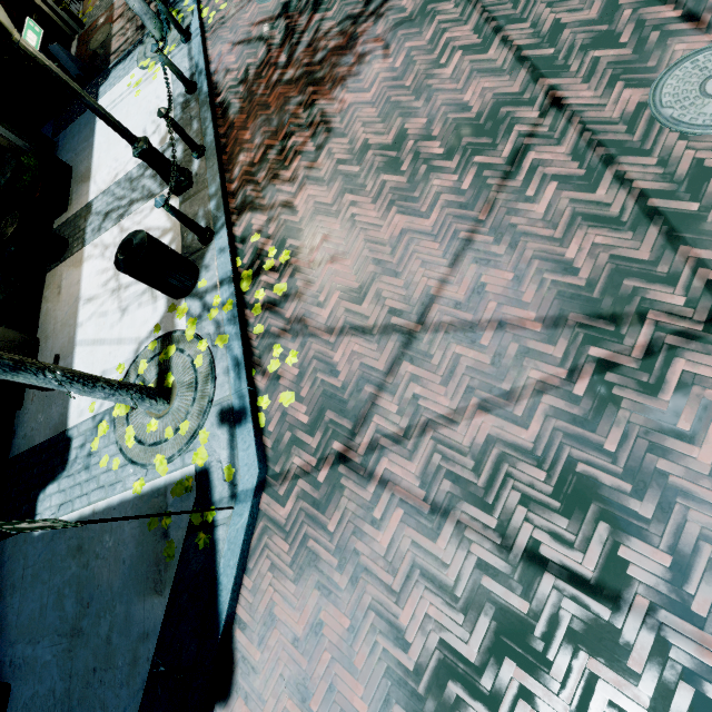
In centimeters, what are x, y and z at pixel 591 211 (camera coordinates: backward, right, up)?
(-333, 220, 135)

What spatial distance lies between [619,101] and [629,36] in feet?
2.79

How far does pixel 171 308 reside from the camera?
5.20 m

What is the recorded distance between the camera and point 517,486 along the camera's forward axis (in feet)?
9.57

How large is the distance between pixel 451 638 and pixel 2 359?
4.49 m

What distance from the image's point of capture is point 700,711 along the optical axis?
7.14 ft

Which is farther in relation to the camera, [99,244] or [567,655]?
[99,244]

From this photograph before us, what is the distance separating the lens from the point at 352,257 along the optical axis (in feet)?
14.2

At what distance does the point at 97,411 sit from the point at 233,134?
5112mm

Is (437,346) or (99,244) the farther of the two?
(99,244)

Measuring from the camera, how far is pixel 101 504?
15.3ft

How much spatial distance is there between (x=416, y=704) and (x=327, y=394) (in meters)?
2.68

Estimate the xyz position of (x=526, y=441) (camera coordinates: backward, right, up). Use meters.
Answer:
(-2.99, 1.43, -0.71)

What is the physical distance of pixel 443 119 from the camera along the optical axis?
4.40 m

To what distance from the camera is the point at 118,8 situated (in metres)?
10.8

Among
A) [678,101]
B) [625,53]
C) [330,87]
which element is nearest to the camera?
[678,101]

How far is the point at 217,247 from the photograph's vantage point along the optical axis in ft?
17.2

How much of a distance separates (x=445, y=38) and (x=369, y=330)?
13.9ft

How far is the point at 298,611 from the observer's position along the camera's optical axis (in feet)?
11.0

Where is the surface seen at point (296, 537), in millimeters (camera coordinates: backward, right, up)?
(-3570, -597, -1824)

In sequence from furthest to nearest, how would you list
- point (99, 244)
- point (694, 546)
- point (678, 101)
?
point (99, 244), point (678, 101), point (694, 546)

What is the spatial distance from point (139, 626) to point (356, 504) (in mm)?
2816
